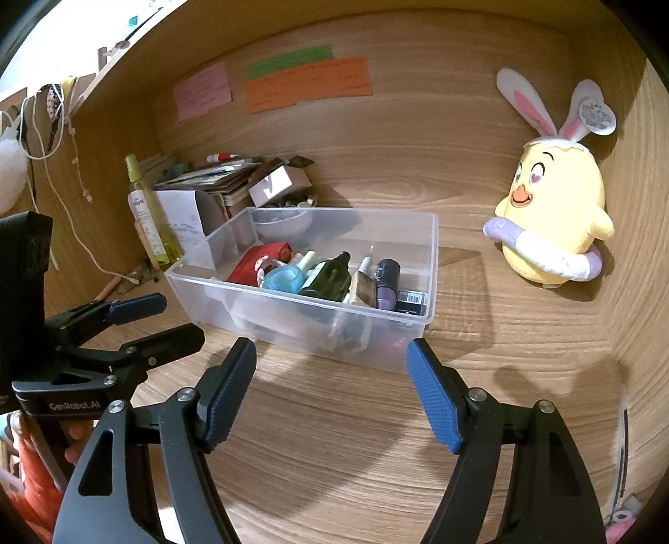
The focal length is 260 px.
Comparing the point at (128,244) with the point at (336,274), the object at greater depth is the point at (128,244).
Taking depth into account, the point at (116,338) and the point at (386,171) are 18.8 inches apart.
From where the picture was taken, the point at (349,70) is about 11.0 inches away.
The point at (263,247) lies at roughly 13.2 inches from the camera.
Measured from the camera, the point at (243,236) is 13.6 inches away.
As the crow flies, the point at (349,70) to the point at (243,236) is 11.3 inches.
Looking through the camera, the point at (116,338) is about 10.8 inches away.
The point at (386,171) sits 14.2 inches from the camera.
